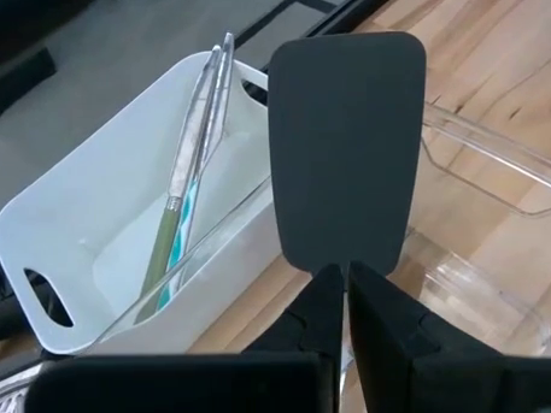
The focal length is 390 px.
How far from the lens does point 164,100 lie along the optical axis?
0.30 m

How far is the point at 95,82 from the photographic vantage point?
7.446ft

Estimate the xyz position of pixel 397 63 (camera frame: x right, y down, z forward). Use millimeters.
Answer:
(55, -65, 172)

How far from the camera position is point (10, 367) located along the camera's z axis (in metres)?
0.22

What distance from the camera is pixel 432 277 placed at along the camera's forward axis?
236 millimetres

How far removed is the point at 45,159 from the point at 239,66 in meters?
2.09

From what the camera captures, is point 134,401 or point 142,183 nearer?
point 134,401

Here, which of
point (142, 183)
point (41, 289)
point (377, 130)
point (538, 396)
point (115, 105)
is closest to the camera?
point (538, 396)

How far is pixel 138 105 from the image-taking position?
11.54 inches

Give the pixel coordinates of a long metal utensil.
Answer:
[183, 173]

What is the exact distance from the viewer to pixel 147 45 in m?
2.30

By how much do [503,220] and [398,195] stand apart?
110 mm

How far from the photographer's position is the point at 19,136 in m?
2.23

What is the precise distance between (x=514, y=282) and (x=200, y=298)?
188 mm

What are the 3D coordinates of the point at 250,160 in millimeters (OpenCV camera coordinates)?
(-20, -38, 328)

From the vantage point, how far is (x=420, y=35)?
1.156 feet

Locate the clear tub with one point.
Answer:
[526,234]

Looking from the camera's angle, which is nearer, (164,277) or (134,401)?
(134,401)

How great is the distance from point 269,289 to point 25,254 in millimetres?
159
